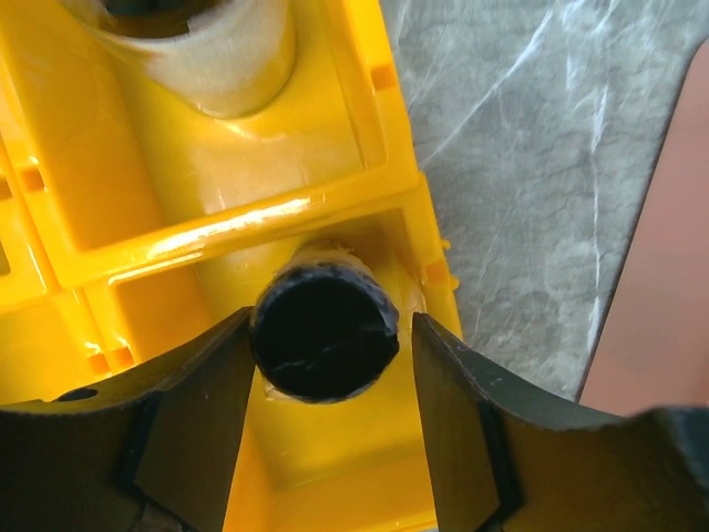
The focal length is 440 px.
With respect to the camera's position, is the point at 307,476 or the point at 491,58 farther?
the point at 307,476

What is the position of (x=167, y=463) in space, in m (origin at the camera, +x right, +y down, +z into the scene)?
(-0.034, 0.035, 0.078)

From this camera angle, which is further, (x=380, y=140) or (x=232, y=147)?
(x=232, y=147)

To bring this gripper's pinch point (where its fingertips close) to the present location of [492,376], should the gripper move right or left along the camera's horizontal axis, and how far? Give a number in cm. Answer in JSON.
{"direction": "right", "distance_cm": 3.5}

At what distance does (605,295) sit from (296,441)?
0.189 m

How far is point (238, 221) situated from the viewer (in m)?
0.135

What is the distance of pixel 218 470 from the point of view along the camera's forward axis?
0.351 ft

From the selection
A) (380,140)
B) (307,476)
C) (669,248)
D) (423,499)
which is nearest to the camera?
(380,140)

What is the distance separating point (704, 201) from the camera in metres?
0.183

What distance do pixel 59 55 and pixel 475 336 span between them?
0.220m

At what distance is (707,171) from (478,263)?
0.105 m

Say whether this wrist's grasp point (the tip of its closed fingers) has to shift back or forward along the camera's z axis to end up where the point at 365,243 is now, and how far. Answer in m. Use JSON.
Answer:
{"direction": "forward", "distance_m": 0.067}

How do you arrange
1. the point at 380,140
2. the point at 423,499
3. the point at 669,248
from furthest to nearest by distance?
the point at 423,499, the point at 669,248, the point at 380,140

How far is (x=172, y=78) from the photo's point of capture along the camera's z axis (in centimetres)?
13.5

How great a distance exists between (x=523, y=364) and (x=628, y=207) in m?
0.101

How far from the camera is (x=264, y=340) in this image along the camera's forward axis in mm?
117

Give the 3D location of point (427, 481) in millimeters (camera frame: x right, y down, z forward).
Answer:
(40, 114, 231)

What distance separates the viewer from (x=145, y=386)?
0.082m

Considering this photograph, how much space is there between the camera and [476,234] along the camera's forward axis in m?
0.227

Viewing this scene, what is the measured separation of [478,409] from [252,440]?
0.191 metres

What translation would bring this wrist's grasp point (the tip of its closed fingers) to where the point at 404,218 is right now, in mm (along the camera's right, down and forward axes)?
(23, -34, -5)

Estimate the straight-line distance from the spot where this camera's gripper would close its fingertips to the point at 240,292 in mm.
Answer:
89

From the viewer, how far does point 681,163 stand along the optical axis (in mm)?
203

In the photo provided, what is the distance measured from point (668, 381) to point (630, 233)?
0.086m

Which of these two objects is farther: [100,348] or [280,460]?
[280,460]

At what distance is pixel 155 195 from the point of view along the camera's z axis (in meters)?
0.206

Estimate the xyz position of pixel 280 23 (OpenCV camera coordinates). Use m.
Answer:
(-0.026, -0.087, 0.153)
